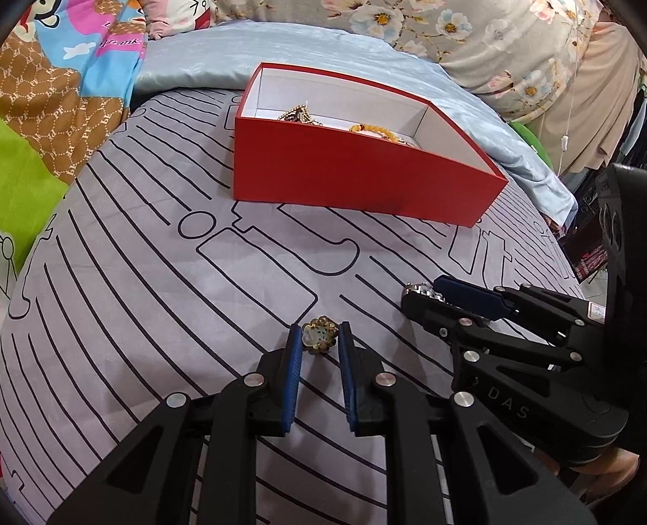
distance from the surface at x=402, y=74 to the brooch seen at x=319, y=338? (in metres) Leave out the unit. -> 0.706
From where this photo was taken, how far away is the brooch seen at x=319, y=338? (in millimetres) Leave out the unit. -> 127
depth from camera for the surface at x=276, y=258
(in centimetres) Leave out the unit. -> 15.8
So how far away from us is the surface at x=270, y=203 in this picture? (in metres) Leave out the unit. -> 0.184
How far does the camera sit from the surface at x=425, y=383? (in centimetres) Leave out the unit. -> 13.5
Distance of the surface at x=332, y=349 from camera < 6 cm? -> no
